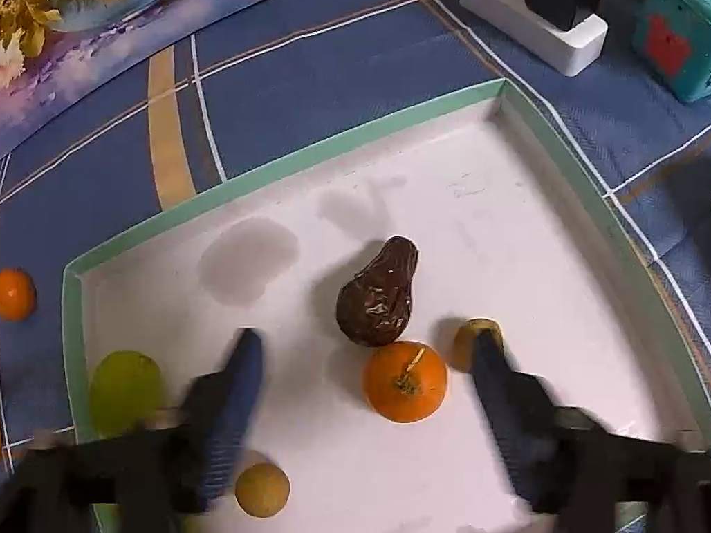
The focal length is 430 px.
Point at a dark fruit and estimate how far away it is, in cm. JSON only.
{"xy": [375, 303], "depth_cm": 17.4}
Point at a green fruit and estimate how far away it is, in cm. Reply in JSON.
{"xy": [125, 388], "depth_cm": 17.1}
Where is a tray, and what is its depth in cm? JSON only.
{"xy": [402, 522], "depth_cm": 15.8}
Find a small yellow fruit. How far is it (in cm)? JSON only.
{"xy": [263, 484], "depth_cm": 15.6}
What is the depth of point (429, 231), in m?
0.22
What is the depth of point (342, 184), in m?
0.24
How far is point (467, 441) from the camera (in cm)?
17.1
